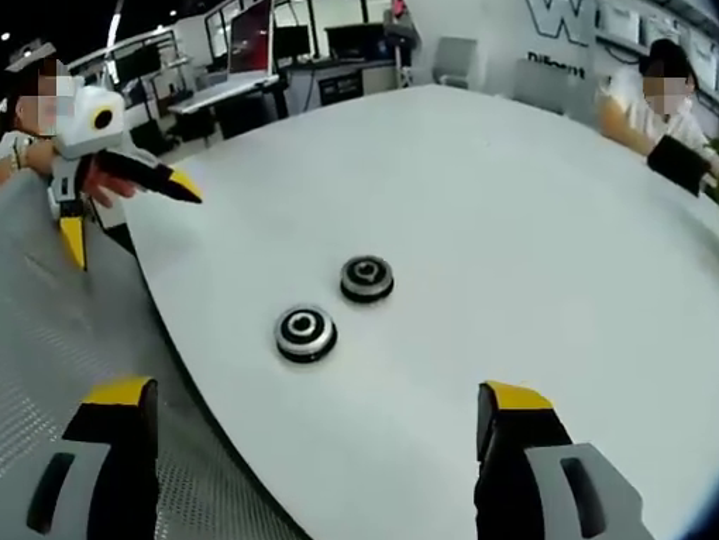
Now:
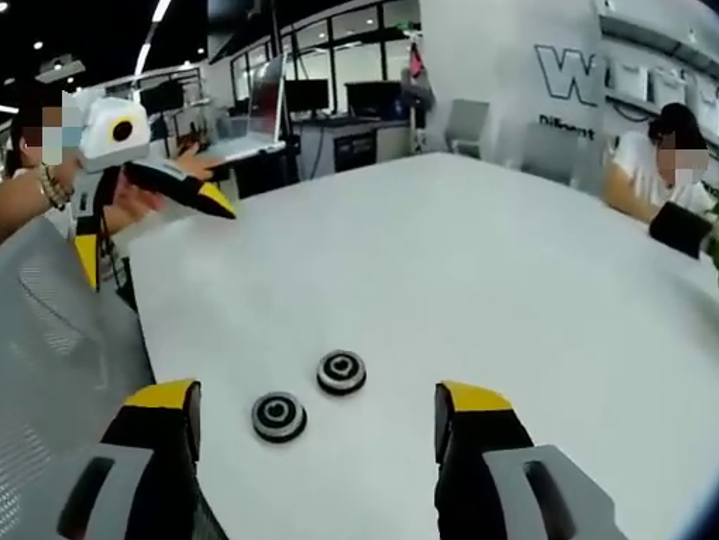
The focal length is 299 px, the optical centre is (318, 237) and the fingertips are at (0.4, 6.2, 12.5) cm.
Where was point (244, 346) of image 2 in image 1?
[257, 265]
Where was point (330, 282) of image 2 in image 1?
[339, 197]
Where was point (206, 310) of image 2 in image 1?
[211, 240]
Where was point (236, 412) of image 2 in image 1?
[257, 331]
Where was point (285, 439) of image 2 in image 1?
[314, 357]
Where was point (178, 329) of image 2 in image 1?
[182, 263]
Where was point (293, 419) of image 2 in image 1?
[321, 332]
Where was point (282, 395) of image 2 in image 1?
[307, 307]
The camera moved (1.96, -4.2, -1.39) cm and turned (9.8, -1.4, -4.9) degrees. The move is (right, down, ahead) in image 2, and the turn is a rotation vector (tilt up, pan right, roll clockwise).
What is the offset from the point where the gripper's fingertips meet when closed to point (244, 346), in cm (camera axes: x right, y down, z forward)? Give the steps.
Same point in image 1: (257, 265)
Lens distortion: too large to triangulate
Depth by eye: about 29.6 cm
Right of the camera: about -7.9 cm
Down from the camera: about 11.6 cm
From the fingertips = (right, down, depth) - fingertips = (-7.9, 11.6, 29.6) - (0.4, 6.2, 12.5) = (-8.3, 5.4, 17.1) cm
If I closed now, would that point be between the fingertips? no
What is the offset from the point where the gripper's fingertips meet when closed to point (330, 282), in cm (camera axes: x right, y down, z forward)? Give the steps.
Same point in image 1: (339, 197)
Lens distortion: small
With the camera's turn undone = (339, 197) rotated by (-9.8, 1.4, 4.9) degrees = (347, 251)
Shift in y = 251 - 282 = -31 px
Pixels from centre = 251 - 237 = 14 px
Depth = (focal length * move down - pixels from centre * move ahead) / shift = (299 * (-4.2) - 14 * (-1.39)) / (-31) = (-1255.8 - (-19.46)) / (-31) = -1236.34 / (-31) = 39.9 cm
Right of the camera = (x - centre x) * depth / focal length = (330 - 318) * 39.9 / 299 = 1.6 cm
Down from the camera = (y - centre y) * depth / focal length = (282 - 237) * 39.9 / 299 = 6.0 cm
From the fingertips = (right, down, depth) - fingertips = (1.6, 6.0, 39.9) - (0.4, 6.2, 12.5) = (1.2, -0.2, 27.4) cm
If I closed now, would that point be between the fingertips? no
